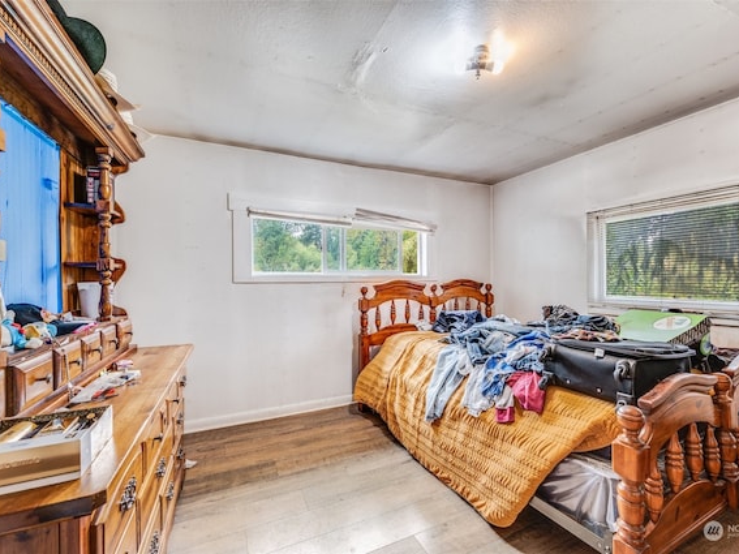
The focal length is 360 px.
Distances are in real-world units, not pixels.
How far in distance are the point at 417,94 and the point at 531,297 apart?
2.45m

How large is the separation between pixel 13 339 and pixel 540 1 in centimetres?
217

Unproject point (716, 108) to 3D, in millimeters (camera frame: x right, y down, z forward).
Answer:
(2285, -1107, 2247)

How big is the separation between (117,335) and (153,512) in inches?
33.1

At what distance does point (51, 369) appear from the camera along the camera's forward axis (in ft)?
3.68

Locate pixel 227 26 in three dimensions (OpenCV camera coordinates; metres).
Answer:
(-0.63, -1.12, 1.61)

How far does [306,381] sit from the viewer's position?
3.30 meters

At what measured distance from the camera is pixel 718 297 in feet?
7.48

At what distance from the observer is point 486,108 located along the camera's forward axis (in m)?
2.32

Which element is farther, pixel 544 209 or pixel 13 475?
pixel 544 209

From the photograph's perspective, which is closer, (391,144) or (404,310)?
(391,144)

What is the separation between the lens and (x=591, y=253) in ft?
10.1

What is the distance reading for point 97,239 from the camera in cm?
209

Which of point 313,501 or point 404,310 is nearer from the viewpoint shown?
point 313,501

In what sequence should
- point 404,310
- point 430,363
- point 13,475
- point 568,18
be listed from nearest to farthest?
point 13,475 < point 568,18 < point 430,363 < point 404,310

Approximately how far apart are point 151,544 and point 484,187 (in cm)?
412

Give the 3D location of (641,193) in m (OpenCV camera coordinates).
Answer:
(2.12, -0.65, 2.68)

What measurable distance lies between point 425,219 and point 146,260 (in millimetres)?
2594

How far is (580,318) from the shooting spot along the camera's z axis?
2431 millimetres

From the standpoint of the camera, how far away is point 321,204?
11.0 feet

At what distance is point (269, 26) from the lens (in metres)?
1.61

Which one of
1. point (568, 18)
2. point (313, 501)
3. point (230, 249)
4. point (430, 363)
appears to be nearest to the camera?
point (568, 18)

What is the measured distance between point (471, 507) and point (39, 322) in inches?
82.0
